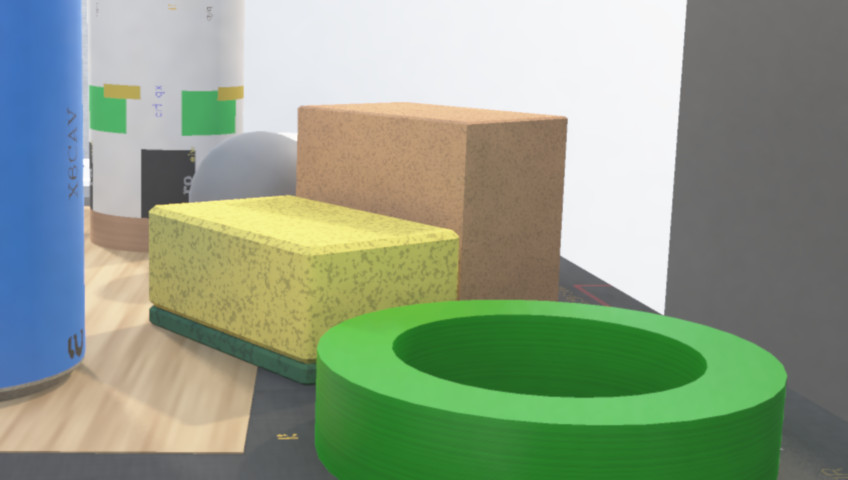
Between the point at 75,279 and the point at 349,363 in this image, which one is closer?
the point at 349,363

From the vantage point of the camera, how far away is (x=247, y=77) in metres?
4.174

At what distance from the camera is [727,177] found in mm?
700

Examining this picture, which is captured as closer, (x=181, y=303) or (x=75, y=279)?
(x=75, y=279)

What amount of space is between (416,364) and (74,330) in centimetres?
9.5

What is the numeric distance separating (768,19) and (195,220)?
391 mm

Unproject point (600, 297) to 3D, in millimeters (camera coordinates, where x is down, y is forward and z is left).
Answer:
(22, 474, -68)

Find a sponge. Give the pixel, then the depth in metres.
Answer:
(287, 274), 0.343 metres

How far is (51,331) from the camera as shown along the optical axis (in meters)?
0.324

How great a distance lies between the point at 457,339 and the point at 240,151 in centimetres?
17.1

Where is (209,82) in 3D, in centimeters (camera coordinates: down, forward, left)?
(-6.7, 52.3, 9.1)

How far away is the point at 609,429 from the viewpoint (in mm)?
244

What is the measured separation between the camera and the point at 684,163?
29.78 inches

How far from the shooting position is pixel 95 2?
52.0cm

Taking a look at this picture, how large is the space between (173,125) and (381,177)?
14.5 centimetres

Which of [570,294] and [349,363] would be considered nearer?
[349,363]

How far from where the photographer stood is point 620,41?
3.236 meters

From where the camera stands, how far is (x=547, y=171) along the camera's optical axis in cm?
42.2
